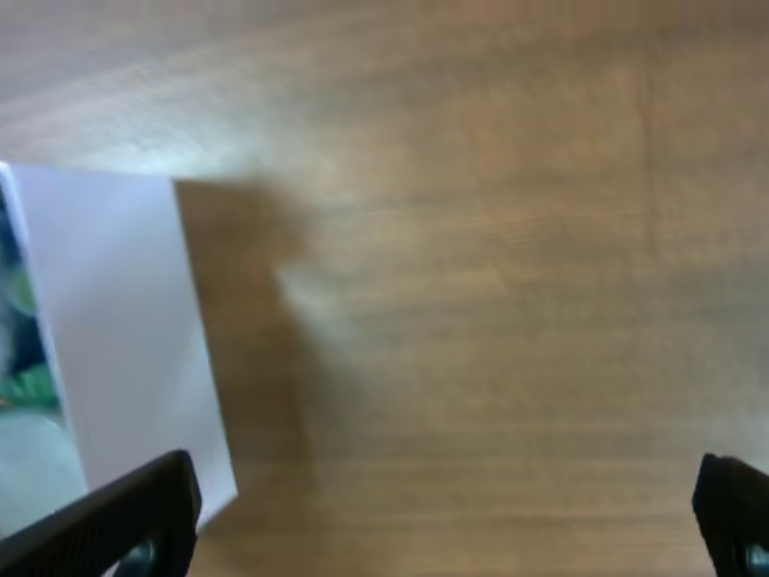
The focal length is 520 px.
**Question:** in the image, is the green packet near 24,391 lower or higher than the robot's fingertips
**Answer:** In the image, the green packet near 24,391 appears higher than the robot's fingertips.

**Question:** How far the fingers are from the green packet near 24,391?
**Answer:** The green packet near 24,391 is 23.3cm away.

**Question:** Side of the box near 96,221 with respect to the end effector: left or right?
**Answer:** Left, as far as I can tell.

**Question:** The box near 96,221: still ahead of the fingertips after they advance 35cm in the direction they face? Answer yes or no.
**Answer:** No.

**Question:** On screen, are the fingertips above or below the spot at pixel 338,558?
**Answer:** The fingertips appear above the spot at pixel 338,558 in the 2D image.

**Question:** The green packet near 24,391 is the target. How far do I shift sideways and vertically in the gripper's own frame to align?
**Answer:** Shift 19.2cm left and 6.5cm down.

